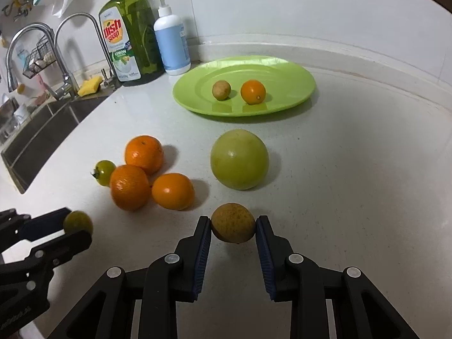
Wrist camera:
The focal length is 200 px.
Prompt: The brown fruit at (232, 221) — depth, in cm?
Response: Around 11.1 cm.

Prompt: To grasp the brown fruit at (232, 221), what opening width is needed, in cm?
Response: The brown fruit at (232, 221): about 2.6 cm.

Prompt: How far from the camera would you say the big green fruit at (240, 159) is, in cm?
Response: Roughly 14.8 cm from the viewpoint.

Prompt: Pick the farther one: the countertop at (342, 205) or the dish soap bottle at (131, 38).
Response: Probably the dish soap bottle.

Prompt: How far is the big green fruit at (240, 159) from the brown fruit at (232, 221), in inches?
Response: Estimated: 2.1 in.

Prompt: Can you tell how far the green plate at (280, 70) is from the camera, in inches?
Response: Approximately 12.3 in.

